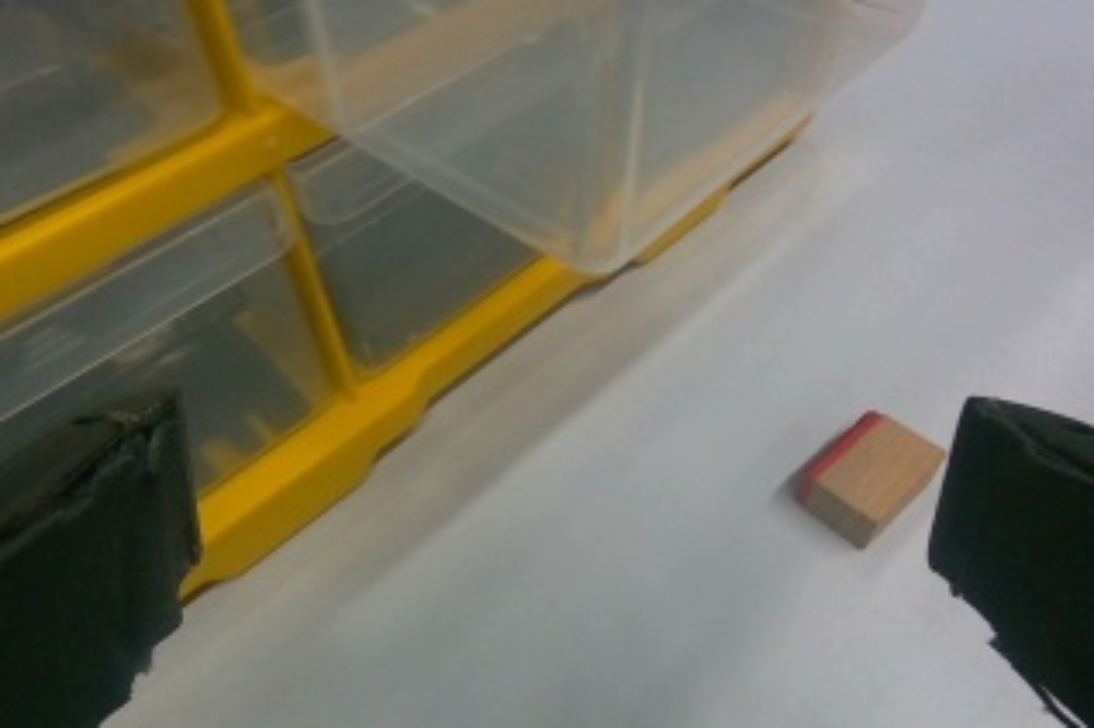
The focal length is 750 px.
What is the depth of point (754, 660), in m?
0.20
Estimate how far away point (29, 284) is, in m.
0.14
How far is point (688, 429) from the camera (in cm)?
24.8
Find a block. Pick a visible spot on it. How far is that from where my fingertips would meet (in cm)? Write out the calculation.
Where the fingertips would meet: pixel (557, 443), depth ≈ 11.4 cm
Block: pixel (871, 481), depth ≈ 21.1 cm
Forward = object depth − fingertip depth = 21.1 − 11.4 = 9.7 cm
Right of the fingertips ≈ 9.7 cm
Down from the fingertips ≈ 1.7 cm
Total distance = √(forward² + right² + down²) = √(9.7² + 9.7² + 1.7²) = 13.8 cm
